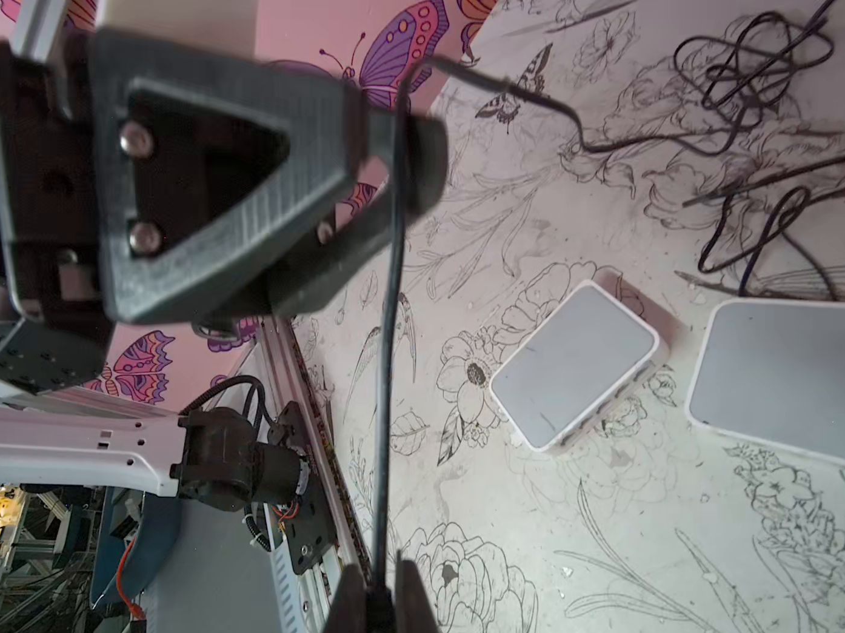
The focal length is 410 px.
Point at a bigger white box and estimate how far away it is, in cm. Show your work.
Position in the image: (837, 383)
Edge pixels: (827, 458), (835, 304)
Size in the image = sqrt((835 - 827)^2 + (458 - 304)^2) = 154 px
Physical size ≈ 6.8 cm
Distance from the camera = focal length * physical size / size in the image = 410 * 6.8 / 154 = 18.1 cm
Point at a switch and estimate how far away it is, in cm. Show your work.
Position in the image: (573, 365)
Edge pixels: (539, 325), (607, 405)
Size in the image = sqrt((607 - 539)^2 + (405 - 325)^2) = 105 px
Physical size ≈ 7.0 cm
Distance from the camera = focal length * physical size / size in the image = 410 * 7.0 / 105 = 27.3 cm
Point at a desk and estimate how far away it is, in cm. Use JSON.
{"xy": [624, 567], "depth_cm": 24.2}
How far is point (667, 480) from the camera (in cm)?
23.9
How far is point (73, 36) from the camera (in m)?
0.099
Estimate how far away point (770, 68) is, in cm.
26.0
